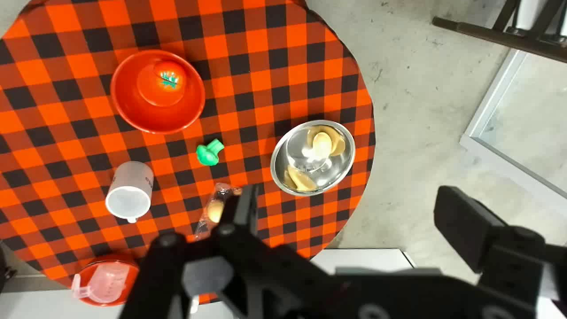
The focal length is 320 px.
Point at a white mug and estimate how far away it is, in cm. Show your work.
Location: (129, 197)
Edge pixels: (122, 218), (142, 162)
Apparent span = √((142 - 122)² + (218 - 162)²) = 59 px
Actual span ≈ 12.4 cm
Distance from the camera = focal length · actual span / apparent span = 320 · 12.4 / 59 = 67.3 cm
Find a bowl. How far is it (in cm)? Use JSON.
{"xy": [328, 174], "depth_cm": 82.2}
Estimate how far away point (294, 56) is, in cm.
67.1
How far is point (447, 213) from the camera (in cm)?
15.1
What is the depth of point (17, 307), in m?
1.64
